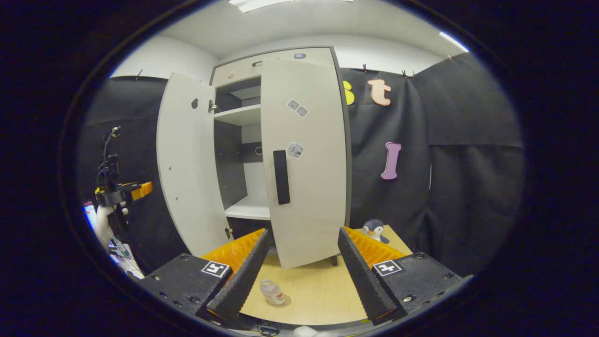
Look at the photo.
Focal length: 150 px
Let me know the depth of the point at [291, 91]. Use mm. ~372 mm
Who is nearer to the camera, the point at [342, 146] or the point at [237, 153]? the point at [342, 146]
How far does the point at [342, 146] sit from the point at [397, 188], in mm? ~795 mm
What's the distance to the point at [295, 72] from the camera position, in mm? ~363 mm
